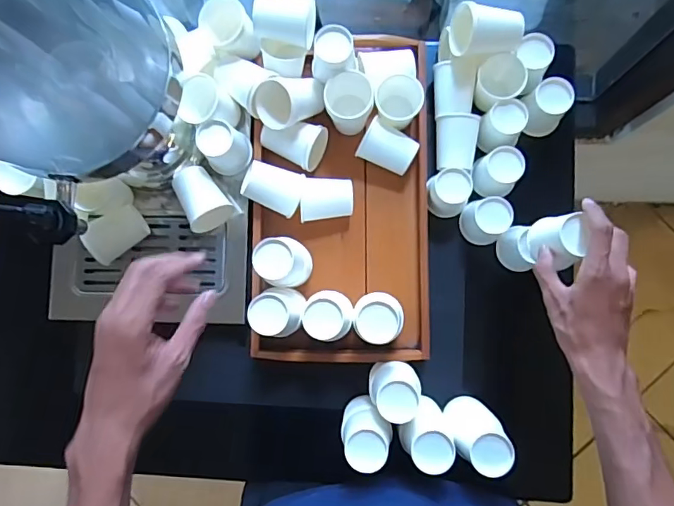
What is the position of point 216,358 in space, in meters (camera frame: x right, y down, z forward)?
(-0.159, 0.139, 0.652)

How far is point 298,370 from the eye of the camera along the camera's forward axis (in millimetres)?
708

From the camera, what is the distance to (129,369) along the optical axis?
0.351 metres

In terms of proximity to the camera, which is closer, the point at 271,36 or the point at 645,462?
the point at 645,462

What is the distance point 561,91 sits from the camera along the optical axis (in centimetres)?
59.7

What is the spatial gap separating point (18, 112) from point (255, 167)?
0.249 m

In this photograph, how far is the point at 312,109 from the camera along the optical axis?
0.614m

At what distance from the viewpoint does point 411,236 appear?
2.118ft

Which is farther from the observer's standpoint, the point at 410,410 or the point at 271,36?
the point at 271,36

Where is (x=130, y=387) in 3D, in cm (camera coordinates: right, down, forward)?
(-14.7, 9.5, 35.2)

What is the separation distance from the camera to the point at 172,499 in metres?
1.375

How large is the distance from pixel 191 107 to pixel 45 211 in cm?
23.9

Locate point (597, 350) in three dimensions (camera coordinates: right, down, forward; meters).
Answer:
(0.235, 0.088, 0.447)

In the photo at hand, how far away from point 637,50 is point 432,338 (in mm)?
507

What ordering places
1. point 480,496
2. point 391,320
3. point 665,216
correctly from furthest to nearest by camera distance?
point 665,216, point 480,496, point 391,320

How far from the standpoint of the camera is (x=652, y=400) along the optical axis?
130.9 cm

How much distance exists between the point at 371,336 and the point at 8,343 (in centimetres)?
51.3

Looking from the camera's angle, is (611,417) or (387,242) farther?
(387,242)

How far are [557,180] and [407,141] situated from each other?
0.696 ft

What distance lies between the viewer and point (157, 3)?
645 mm

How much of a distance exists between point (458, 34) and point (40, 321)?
650 mm

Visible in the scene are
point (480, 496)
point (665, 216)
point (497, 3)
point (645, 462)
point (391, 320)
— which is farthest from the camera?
point (665, 216)

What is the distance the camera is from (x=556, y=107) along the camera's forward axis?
595mm
